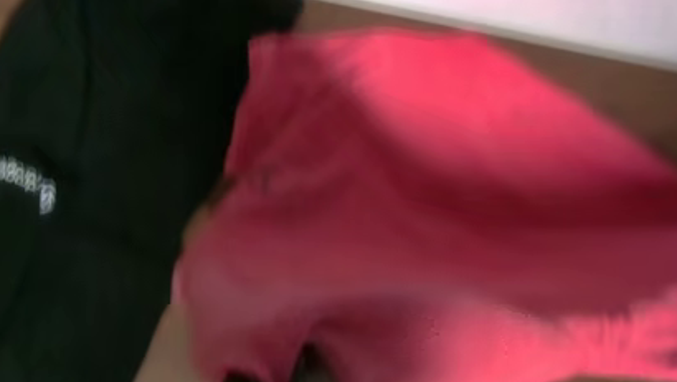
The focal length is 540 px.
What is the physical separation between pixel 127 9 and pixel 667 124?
1.914 feet

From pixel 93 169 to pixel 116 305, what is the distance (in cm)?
11.9

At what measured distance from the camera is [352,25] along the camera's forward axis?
567mm

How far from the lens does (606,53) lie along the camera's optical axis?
63.3 centimetres

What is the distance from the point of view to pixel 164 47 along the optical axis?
49.1 centimetres

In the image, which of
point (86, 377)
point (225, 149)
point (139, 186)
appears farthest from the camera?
point (225, 149)

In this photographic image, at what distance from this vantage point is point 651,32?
59.7 centimetres

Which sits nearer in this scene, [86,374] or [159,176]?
[86,374]

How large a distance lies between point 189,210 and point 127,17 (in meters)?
0.194

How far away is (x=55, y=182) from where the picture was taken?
17.08 inches

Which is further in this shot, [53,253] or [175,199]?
[175,199]

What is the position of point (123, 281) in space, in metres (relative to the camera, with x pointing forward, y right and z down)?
(0.433, -0.181, 0.076)

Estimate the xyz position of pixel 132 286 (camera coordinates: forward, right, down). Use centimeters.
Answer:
(43.5, -17.3, 8.0)

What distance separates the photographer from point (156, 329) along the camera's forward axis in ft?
1.444

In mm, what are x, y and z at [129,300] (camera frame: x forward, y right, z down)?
(433, -175, 91)

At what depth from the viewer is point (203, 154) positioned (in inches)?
19.09

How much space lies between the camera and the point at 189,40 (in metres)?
0.501

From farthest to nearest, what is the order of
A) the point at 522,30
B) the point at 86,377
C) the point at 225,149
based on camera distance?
the point at 522,30, the point at 225,149, the point at 86,377

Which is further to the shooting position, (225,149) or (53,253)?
(225,149)

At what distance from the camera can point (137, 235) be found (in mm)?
446

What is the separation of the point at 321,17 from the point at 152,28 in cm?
17.5

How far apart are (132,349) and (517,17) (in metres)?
0.503

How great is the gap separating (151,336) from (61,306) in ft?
0.250
